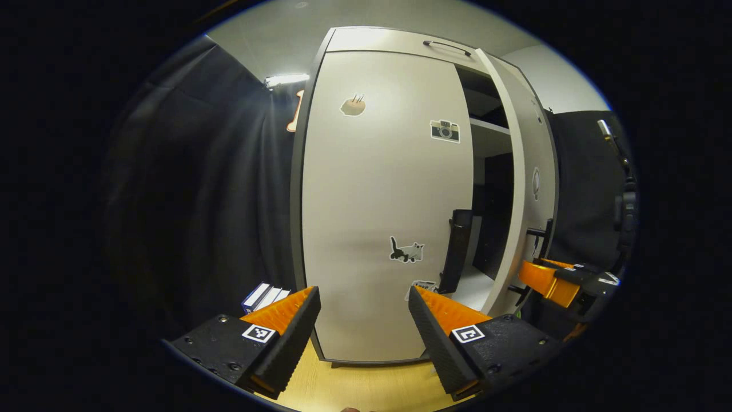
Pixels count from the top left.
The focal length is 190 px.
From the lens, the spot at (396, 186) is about 9.6in away.
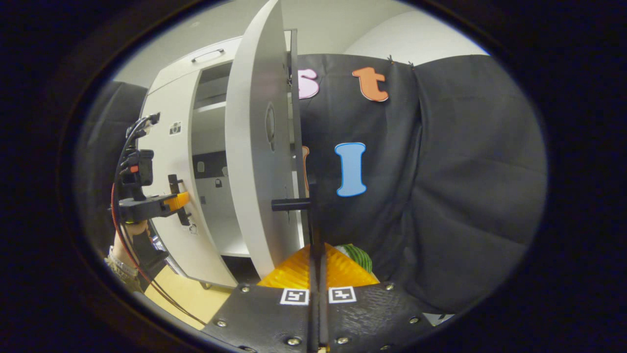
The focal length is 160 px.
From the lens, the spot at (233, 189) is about 3.5in away.
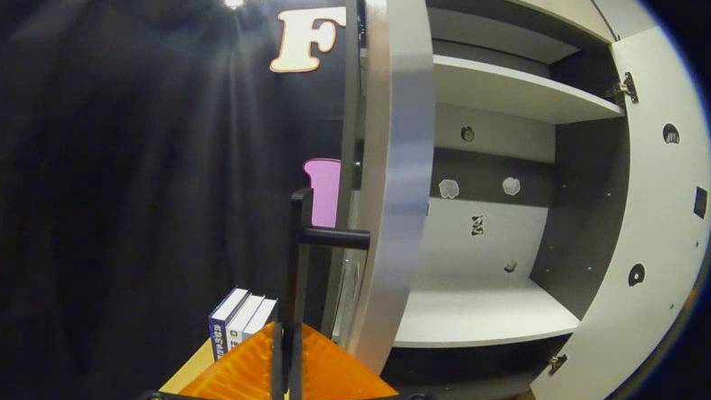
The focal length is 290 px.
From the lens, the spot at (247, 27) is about 26.4in away.
